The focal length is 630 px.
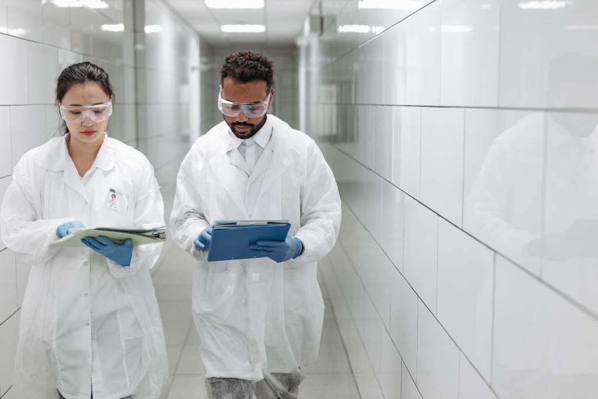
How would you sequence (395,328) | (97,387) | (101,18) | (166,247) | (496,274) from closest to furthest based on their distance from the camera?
(496,274)
(97,387)
(395,328)
(101,18)
(166,247)

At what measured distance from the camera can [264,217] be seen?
2451mm

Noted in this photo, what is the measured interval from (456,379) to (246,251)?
87 centimetres

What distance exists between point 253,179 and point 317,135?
504 cm

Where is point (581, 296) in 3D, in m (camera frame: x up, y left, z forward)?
(-0.16, -0.46, 1.02)

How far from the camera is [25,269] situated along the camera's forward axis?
2912mm

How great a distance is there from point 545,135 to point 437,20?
35.5 inches

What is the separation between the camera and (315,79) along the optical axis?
7746mm

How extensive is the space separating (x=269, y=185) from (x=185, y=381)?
1727mm

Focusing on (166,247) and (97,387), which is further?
(166,247)

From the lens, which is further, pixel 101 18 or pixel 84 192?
pixel 101 18

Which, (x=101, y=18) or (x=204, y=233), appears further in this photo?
(x=101, y=18)

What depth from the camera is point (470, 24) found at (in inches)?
62.7

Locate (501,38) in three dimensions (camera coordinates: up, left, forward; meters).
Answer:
(0.35, -0.44, 1.37)

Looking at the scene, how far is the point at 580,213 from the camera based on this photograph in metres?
1.04

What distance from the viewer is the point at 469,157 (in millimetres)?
1592

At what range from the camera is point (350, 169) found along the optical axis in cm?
434

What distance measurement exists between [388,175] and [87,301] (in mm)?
1360

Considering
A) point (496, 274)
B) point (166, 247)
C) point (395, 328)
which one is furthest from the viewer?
point (166, 247)

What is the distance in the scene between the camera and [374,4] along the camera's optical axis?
10.1 ft

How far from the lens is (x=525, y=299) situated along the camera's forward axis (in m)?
1.23

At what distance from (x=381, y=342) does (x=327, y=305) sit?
81.7 inches

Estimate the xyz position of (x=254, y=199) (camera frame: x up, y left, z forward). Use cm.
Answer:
(0, 17, 247)
